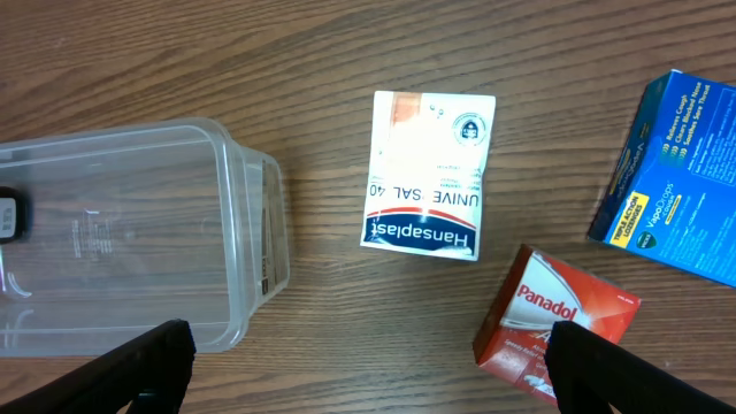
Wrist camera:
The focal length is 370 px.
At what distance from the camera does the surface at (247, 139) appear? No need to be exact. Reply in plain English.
About 12 in from the camera.
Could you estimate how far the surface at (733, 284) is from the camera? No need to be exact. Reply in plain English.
9 in, roughly.
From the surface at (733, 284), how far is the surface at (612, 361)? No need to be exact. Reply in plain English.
~9 in
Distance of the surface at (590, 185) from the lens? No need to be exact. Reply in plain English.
It's 10 in away.
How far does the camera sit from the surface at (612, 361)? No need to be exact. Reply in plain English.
Approximately 3 in.
